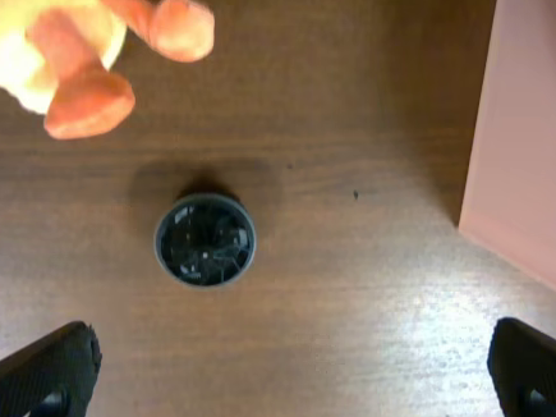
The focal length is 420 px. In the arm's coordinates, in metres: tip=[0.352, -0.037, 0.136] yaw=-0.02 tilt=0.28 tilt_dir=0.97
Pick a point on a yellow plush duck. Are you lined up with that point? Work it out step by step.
Yellow plush duck: at (35, 21)
Spot straight below the gripper: (254, 196)
Gap right in the image ≈ -0.082 m
Gap up in the image ≈ 0.080 m
Image right, in the arm's axes = (cos(yaw), sin(yaw)) = (cos(-0.02), sin(-0.02)) = (1.000, -0.020)
Image up, in the arm's axes = (-sin(yaw), cos(yaw)) = (0.020, 1.000)
Move = gap right × image right + gap up × image up = -0.082 × (1.000, -0.020) + 0.080 × (0.020, 1.000) = (-0.080, 0.082) m
New position = tip + move = (0.352, -0.037) + (-0.080, 0.082) = (0.272, 0.045) m
Length of the move = √((-0.080)² + 0.082²) = 0.115 m
Lined up (within 0.02 m)? 0.115 ≥ 0.02, so no
